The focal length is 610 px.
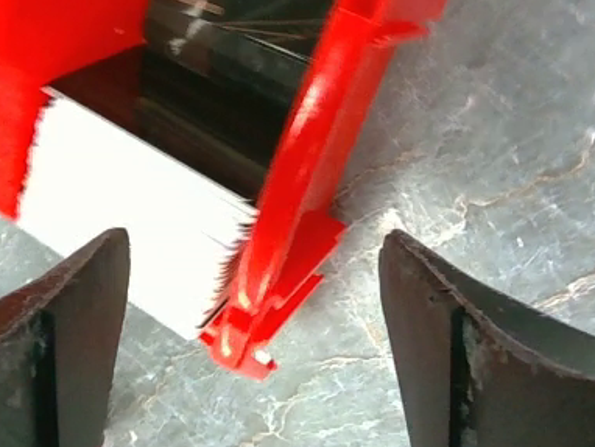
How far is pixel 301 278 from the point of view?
18.9 cm

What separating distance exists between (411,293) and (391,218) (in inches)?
4.10

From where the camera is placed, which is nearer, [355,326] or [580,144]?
[580,144]

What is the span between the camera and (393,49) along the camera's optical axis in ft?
0.67

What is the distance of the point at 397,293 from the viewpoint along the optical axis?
13.4 centimetres

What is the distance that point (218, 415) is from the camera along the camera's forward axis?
290 mm

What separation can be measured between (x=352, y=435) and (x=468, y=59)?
0.16m

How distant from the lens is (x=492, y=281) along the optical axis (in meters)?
0.22

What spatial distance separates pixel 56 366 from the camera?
0.10 m

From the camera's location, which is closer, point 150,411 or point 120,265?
point 120,265

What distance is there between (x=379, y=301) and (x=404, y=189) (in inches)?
1.81

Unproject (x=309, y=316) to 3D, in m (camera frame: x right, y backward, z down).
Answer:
(0.004, -0.253, 0.038)

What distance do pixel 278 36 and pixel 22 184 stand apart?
109 millimetres

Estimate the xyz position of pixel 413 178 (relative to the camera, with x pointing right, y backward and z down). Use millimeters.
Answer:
(41, -218, -16)

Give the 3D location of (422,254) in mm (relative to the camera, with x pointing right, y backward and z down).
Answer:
(26, -128, 6)

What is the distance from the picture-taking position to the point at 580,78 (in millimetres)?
188

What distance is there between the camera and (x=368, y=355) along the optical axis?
0.814ft

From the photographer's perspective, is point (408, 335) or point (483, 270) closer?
point (408, 335)

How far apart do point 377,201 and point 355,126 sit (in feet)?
0.10

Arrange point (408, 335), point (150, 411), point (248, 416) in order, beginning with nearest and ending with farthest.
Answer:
1. point (408, 335)
2. point (248, 416)
3. point (150, 411)

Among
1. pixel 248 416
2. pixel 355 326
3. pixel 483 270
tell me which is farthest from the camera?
pixel 248 416

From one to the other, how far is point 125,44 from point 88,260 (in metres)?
0.13

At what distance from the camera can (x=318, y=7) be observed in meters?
0.20
